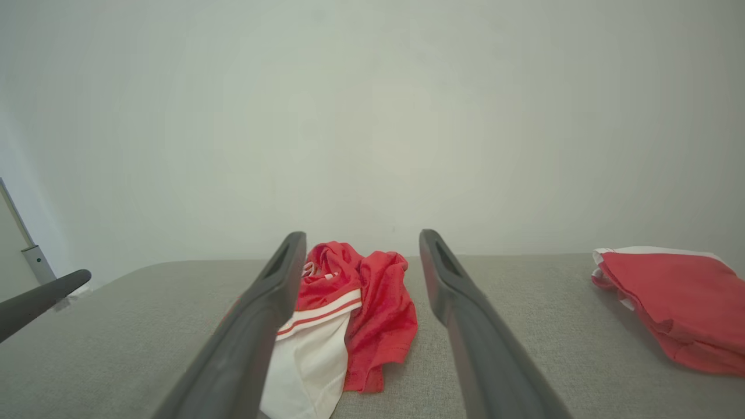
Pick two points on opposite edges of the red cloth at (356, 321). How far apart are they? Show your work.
Actual size: about 12.9 cm
Edges: (345, 390), (367, 257)
Size in the image = sqrt((367 - 345)^2 + (390 - 257)^2) = 135 px
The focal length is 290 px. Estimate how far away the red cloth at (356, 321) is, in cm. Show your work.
Depth = focal length * actual size / size in the image = 290 * 12.9 / 135 = 27.7 cm
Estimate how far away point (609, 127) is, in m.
0.505
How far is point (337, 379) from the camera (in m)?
0.249
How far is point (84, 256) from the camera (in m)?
0.944
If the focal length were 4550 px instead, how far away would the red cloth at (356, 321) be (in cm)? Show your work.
Depth = focal length * actual size / size in the image = 4550 * 12.9 / 135 = 434.8 cm
